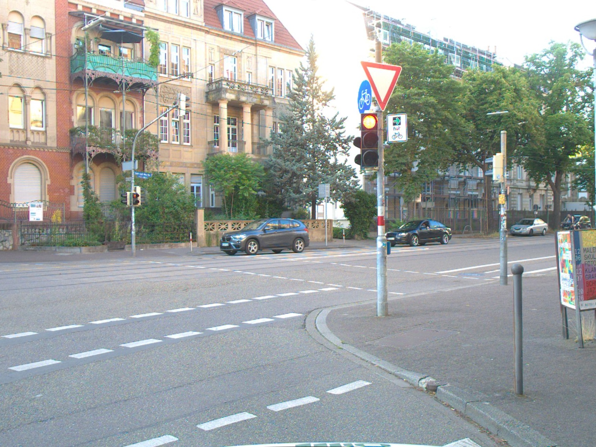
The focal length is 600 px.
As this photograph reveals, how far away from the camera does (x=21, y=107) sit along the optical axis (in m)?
37.1

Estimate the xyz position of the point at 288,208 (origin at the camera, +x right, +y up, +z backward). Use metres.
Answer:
(-0.61, 0.96, -40.94)

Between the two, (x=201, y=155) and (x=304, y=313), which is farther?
(x=201, y=155)

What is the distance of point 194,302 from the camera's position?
1148 centimetres

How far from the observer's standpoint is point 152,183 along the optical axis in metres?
33.4

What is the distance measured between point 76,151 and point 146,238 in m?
6.75

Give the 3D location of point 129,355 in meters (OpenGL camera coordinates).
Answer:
(-1.96, -1.46, -7.04)

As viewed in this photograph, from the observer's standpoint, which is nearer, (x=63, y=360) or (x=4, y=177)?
(x=63, y=360)

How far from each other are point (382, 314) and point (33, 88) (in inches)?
1150

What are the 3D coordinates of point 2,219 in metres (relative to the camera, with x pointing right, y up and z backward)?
(-15.06, 0.18, -31.03)

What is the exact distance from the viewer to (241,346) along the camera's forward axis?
7.57 metres

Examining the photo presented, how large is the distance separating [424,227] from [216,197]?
46.2 ft

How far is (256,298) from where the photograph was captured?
1198cm

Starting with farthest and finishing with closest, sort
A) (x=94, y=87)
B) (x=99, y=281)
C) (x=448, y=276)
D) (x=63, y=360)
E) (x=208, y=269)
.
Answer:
(x=94, y=87) > (x=208, y=269) > (x=448, y=276) > (x=99, y=281) > (x=63, y=360)

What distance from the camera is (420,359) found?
21.1 feet

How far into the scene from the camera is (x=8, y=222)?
3185cm

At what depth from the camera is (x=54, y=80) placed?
33555 millimetres

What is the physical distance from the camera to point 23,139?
107 feet

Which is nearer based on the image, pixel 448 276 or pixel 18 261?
pixel 448 276

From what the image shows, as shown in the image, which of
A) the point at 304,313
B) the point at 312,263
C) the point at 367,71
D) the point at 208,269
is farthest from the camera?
the point at 312,263

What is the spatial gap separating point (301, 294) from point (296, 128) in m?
28.3

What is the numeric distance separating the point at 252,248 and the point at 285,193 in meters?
13.4

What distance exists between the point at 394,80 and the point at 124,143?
2740cm
